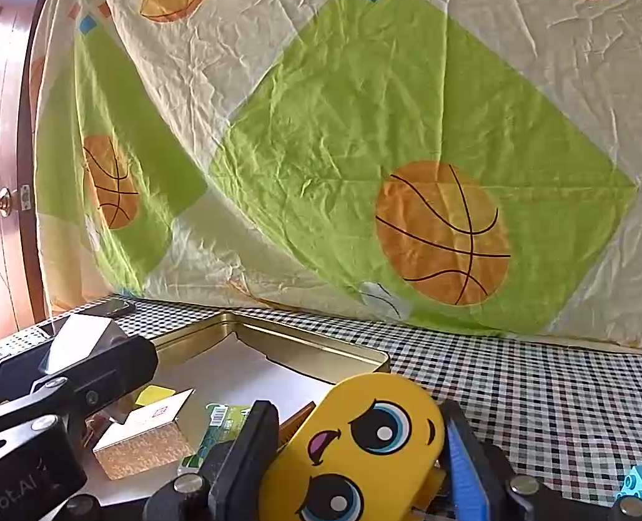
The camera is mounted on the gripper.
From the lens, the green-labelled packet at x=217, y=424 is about 23 centimeters away.
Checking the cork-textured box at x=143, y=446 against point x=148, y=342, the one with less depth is point x=148, y=342.
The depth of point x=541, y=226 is 37 centimeters.
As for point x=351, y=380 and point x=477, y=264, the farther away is point x=477, y=264.
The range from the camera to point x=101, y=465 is 21 centimeters.
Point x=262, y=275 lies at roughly 52 centimeters from the camera.
